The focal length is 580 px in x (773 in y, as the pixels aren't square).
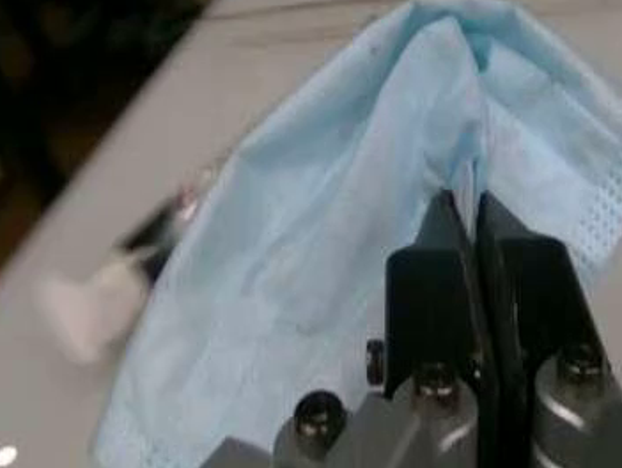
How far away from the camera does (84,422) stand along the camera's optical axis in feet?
0.86

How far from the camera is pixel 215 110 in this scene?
37.3cm

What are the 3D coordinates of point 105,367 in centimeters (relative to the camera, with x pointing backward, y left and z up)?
(-27.7, 9.1, -4.5)

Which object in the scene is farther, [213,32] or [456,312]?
[213,32]

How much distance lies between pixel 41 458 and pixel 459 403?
224mm

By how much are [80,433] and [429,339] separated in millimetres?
207

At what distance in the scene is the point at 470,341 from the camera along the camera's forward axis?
0.09m

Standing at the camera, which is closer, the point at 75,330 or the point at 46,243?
the point at 75,330

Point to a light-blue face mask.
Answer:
(321, 218)

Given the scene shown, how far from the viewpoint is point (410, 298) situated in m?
0.10

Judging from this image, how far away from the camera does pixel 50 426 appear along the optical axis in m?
0.27

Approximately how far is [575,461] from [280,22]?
1.197 ft

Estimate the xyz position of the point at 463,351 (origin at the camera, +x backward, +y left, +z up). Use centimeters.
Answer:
(-9.3, -2.5, -1.5)

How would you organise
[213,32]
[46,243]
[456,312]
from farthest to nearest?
[213,32], [46,243], [456,312]

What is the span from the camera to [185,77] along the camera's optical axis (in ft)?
1.34

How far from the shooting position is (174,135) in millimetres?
370

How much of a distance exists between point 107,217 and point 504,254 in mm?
276

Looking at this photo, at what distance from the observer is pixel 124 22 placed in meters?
1.97
